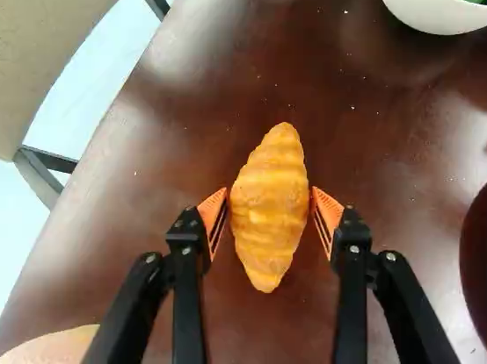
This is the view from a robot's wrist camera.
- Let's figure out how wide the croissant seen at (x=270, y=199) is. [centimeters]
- That'd be about 6.2 cm.
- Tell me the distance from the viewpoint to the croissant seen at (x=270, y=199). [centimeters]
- It's about 16.0 cm away.
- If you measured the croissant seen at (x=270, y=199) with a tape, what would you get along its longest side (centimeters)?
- I'd guess 12.9 cm.
